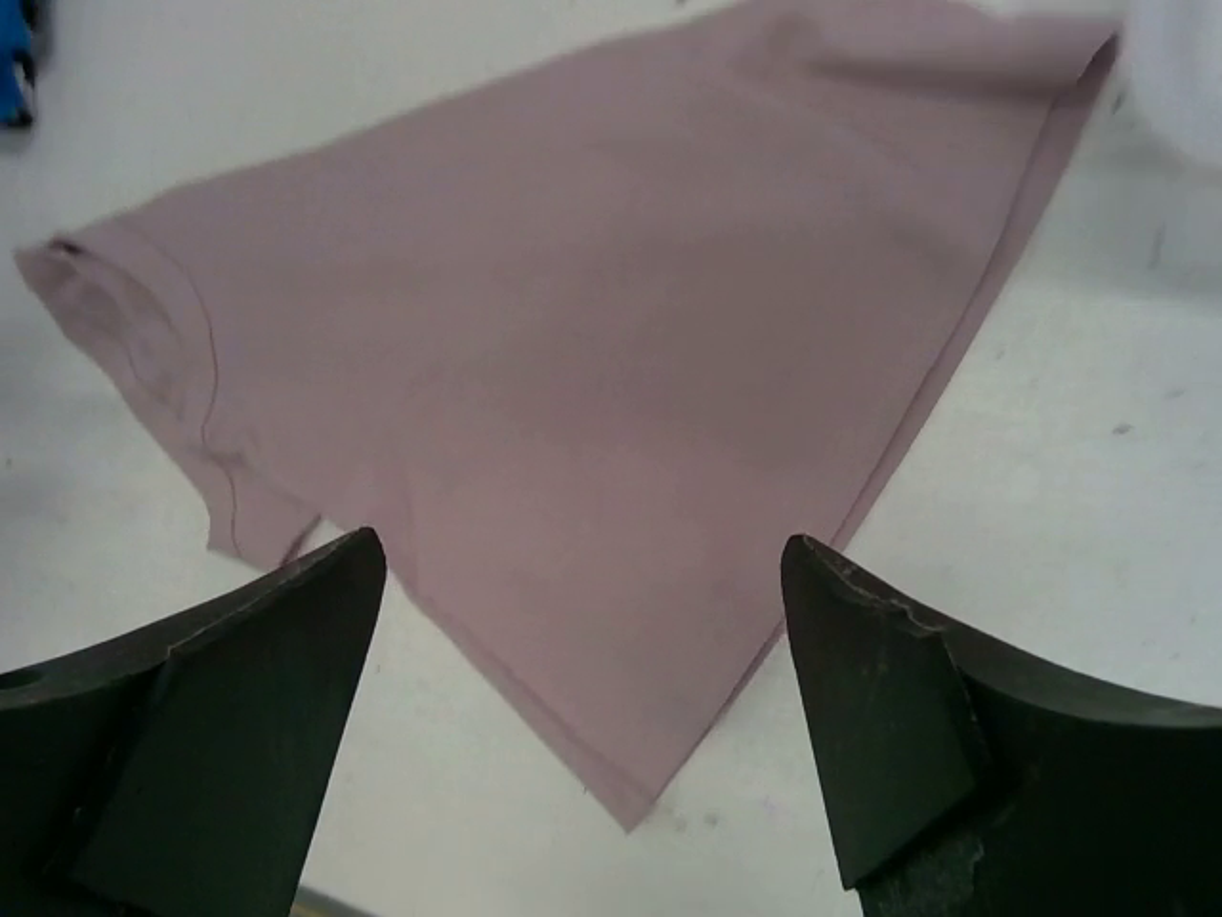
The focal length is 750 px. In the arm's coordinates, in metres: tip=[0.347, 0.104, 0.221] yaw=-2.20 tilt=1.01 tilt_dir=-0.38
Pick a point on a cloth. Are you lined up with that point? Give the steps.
Cloth: pixel (611, 383)
Where the gripper would land if lowered straight down: (762, 539)
Gap right in the image ≈ -0.070 m
Gap up in the image ≈ 0.074 m
Image right, in the arm's axes = (cos(yaw), sin(yaw)) = (cos(-2.20), sin(-2.20)) = (-0.589, -0.808)
Image up, in the arm's axes = (-sin(yaw), cos(yaw)) = (0.808, -0.589)
Move = gap right × image right + gap up × image up = -0.070 × (-0.589, -0.808) + 0.074 × (0.808, -0.589) = (0.101, 0.013) m
Target = tip + move = (0.347, 0.104) + (0.101, 0.013) = (0.448, 0.117) m
Length of the move = √(0.101² + 0.013²) = 0.102 m
Lined up (within 0.02 m)? 0.102 ≥ 0.02, so no
